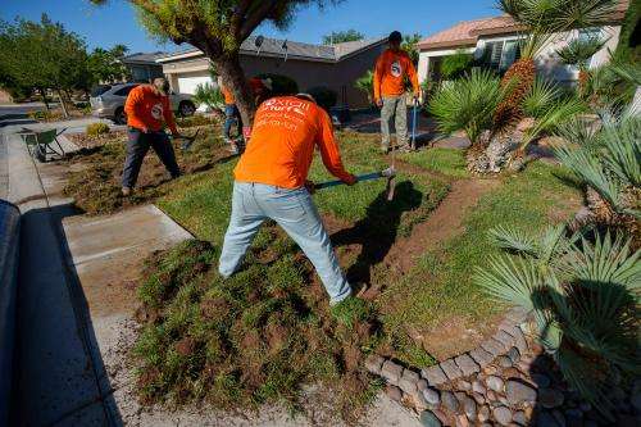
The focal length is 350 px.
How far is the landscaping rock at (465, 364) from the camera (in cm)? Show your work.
Opposite edges: (460, 355), (473, 373)
True size ≈ 14.5 cm
Size in the image = √((473 - 460)² + (373 - 355)²) = 22 px
Depth = focal length · true size / size in the image = 350 · 14.5 / 22 = 230.7 cm
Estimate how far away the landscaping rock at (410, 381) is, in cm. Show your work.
Opposite edges: (413, 371), (406, 392)
True size ≈ 13.6 cm
Size in the image = √((413 - 406)² + (392 - 371)²) = 22 px
Depth = focal length · true size / size in the image = 350 · 13.6 / 22 = 216.4 cm
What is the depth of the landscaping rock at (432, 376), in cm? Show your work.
Opposite edges: (428, 366), (438, 384)
True size ≈ 12.8 cm
Size in the image = √((438 - 428)² + (384 - 366)²) = 21 px
Depth = focal length · true size / size in the image = 350 · 12.8 / 21 = 213.3 cm
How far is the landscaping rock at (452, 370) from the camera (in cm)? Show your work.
Opposite edges: (445, 360), (457, 378)
True size ≈ 13.5 cm
Size in the image = √((457 - 445)² + (378 - 360)²) = 22 px
Depth = focal length · true size / size in the image = 350 · 13.5 / 22 = 214.8 cm
